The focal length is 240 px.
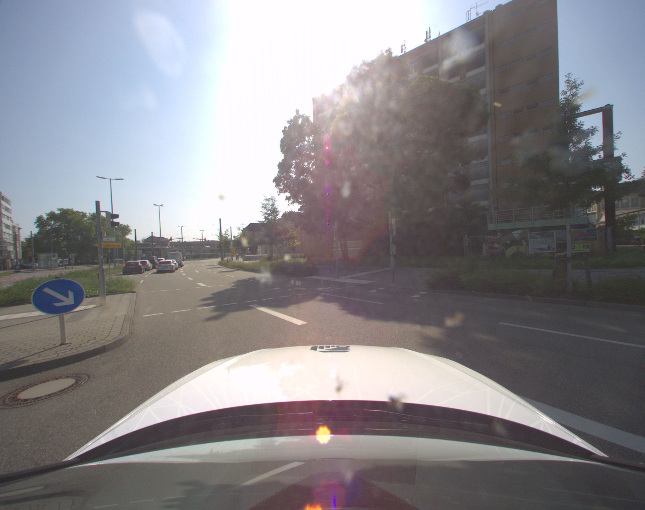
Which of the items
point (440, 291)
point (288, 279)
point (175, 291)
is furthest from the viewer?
point (288, 279)

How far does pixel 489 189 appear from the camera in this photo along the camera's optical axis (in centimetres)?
835

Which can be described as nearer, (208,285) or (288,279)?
(208,285)

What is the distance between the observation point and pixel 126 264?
4.62 metres

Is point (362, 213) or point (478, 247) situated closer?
point (362, 213)

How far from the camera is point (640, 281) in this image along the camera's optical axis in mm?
6128

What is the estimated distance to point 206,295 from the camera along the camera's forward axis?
10049 mm

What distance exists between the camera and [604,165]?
5.99 metres

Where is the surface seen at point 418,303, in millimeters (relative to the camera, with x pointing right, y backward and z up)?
(2746, -7246, -1467)

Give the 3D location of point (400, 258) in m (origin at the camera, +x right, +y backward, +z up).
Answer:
(7.46, -24.48, -0.48)

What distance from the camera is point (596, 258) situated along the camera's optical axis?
12.4m

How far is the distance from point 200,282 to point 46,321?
9.22 m

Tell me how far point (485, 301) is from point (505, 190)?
388cm

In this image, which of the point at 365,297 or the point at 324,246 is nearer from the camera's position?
the point at 365,297

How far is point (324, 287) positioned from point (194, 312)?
587 centimetres

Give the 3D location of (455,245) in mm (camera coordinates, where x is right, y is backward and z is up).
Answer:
(13446, -25350, 823)

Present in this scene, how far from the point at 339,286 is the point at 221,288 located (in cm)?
592

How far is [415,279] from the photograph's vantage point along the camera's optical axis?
12.3 m

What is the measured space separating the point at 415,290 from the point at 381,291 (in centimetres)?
139

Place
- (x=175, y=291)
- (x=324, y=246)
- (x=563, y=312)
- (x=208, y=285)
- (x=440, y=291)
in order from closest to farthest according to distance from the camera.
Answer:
(x=563, y=312), (x=440, y=291), (x=175, y=291), (x=208, y=285), (x=324, y=246)

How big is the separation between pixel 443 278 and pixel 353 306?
4.32 metres

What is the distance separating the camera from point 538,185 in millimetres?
7758

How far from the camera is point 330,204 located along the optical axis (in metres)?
20.1
